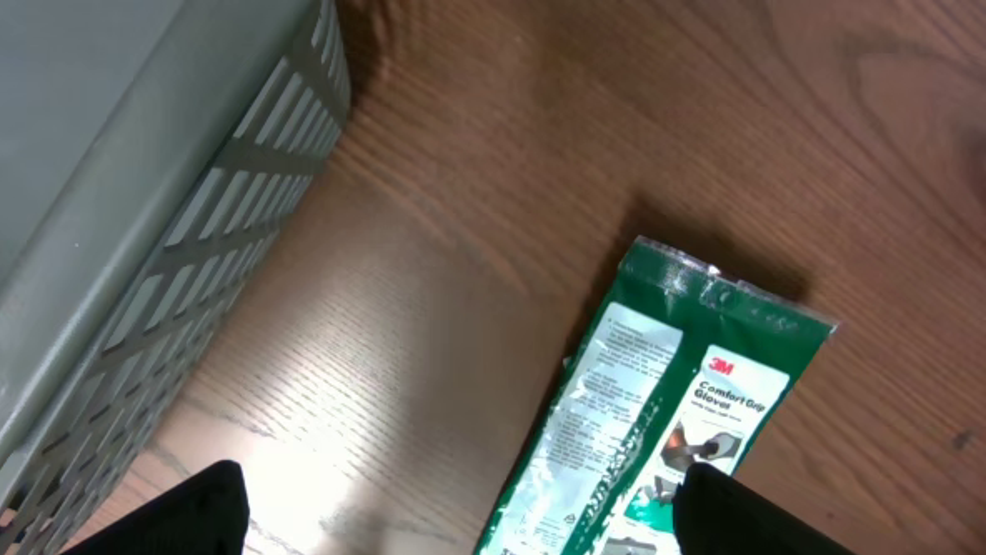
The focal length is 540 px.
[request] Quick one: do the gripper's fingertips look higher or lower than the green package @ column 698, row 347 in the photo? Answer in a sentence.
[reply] The gripper's fingertips are lower in the photo.
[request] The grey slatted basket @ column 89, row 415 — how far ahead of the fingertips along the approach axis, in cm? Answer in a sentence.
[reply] The approach depth from the fingertips to the grey slatted basket @ column 89, row 415 is about 9 centimetres.
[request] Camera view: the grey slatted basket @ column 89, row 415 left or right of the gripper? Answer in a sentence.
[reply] Measured against the claw, the grey slatted basket @ column 89, row 415 lies left.
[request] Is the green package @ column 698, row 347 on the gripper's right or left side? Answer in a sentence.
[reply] To center on the green package @ column 698, row 347, the arm must translate right.
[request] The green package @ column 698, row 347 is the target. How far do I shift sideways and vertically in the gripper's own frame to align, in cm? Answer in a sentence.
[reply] The sideways and vertical offset from the gripper's axis to the green package @ column 698, row 347 is 15 centimetres right and 10 centimetres down.
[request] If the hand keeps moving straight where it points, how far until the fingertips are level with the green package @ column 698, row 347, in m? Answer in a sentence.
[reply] Ignoring sideways offset, the green package @ column 698, row 347 is ahead of the fingertips along the approach axis by 0.22 metres.
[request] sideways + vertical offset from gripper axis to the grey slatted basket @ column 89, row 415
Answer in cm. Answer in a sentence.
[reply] The alignment correction needed for the grey slatted basket @ column 89, row 415 in gripper coordinates is 13 centimetres left and 5 centimetres down.
